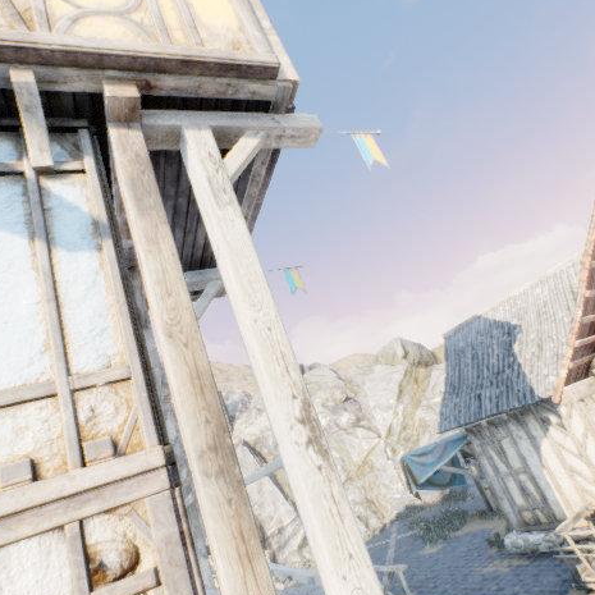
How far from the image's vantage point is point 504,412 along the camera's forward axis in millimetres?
10469

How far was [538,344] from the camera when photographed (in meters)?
10.9

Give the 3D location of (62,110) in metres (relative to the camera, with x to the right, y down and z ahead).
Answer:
(-1.94, -1.53, 3.44)

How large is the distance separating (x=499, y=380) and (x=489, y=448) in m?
1.96

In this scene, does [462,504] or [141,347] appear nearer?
[141,347]

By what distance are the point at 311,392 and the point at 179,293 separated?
135 feet

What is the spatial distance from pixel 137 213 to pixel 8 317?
1.12 meters

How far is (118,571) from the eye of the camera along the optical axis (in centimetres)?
212

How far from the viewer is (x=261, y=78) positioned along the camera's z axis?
3882 millimetres

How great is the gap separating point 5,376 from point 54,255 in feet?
3.02

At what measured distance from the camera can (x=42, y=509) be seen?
2.11 m

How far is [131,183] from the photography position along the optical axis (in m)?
3.20

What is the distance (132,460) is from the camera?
2.37 meters

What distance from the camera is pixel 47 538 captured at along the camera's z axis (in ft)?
6.88

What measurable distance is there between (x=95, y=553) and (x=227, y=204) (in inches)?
101

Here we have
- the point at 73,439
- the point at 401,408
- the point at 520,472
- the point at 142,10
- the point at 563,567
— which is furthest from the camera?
the point at 401,408

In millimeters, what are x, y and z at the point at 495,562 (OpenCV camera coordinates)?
(5171, 6946, 10383)

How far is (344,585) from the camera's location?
2254 millimetres

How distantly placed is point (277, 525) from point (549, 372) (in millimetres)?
29938

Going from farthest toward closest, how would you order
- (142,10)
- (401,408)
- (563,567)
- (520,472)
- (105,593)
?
(401,408) > (520,472) > (563,567) > (142,10) > (105,593)

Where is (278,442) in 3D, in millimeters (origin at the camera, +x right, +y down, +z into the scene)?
(-135, 1002, 2755)

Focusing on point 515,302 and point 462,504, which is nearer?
point 515,302
